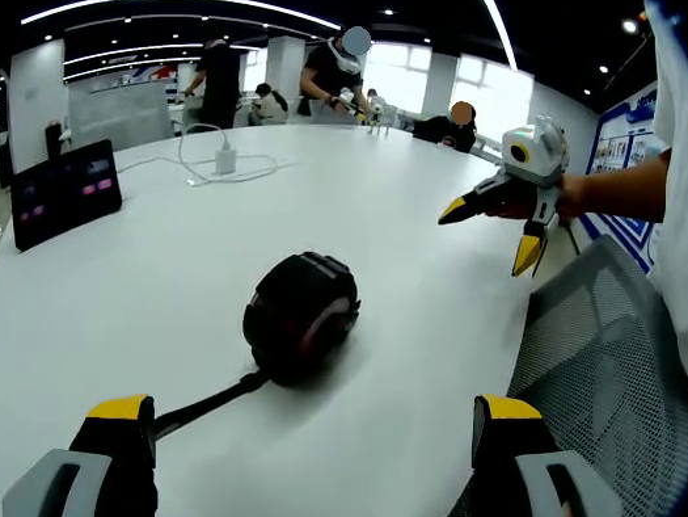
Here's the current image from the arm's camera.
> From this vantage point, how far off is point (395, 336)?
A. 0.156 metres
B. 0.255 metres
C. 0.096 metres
B
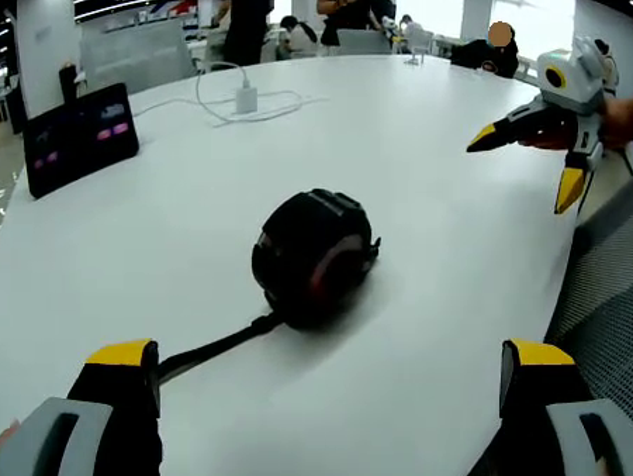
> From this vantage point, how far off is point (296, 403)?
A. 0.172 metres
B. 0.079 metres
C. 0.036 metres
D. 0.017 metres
A
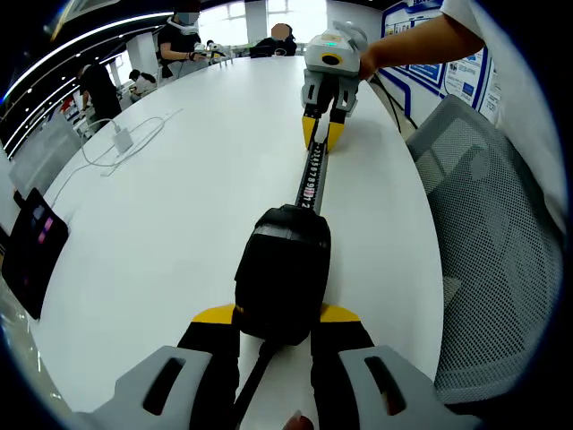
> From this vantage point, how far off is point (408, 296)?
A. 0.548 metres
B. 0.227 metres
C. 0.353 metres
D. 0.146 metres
D
